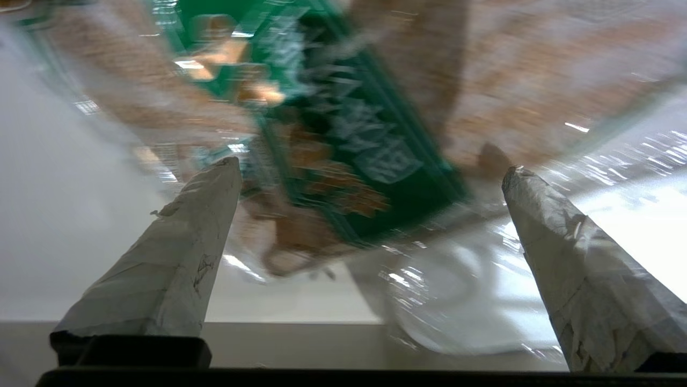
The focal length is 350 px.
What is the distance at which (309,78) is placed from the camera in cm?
13.2

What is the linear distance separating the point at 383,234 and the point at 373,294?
0.089 m

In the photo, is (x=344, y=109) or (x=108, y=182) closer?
(x=344, y=109)

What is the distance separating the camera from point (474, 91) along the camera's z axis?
0.135 meters

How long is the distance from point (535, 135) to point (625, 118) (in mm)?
38

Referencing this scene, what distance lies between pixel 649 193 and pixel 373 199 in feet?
0.398

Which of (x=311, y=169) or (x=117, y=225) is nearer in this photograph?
(x=311, y=169)

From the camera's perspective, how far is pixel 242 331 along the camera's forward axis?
0.273m

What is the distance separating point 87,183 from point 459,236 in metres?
0.244

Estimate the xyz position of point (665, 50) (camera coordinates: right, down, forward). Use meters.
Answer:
(0.121, -0.054, 0.127)

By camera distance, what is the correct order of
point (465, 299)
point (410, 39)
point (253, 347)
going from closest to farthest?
1. point (410, 39)
2. point (465, 299)
3. point (253, 347)

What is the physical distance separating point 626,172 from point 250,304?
24.9cm

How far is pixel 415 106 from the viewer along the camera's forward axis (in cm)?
13.4

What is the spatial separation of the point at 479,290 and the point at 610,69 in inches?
4.61

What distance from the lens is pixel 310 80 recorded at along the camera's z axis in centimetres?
13.3

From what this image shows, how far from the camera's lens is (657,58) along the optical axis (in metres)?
0.129

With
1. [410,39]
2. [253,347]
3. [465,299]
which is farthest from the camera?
[253,347]

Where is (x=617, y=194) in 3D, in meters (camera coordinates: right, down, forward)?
(0.124, 0.000, 0.153)

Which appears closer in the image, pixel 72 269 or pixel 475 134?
pixel 475 134

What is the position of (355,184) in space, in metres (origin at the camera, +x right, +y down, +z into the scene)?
(0.005, -0.005, 0.151)

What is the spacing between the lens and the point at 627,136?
0.489 feet

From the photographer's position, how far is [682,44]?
12.6 cm

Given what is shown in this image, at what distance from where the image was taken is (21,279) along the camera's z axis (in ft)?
0.994
